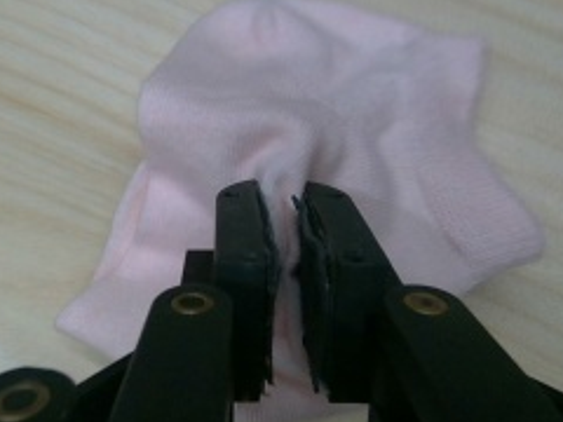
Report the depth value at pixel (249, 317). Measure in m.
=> Looks like 0.08 metres.
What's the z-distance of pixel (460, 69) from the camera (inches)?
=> Somewhere near 5 inches.
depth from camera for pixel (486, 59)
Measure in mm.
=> Somewhere near 137 millimetres.
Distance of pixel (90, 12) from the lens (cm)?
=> 14 centimetres, roughly.
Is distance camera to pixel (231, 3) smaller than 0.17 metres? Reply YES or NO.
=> YES
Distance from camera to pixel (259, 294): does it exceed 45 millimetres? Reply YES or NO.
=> YES
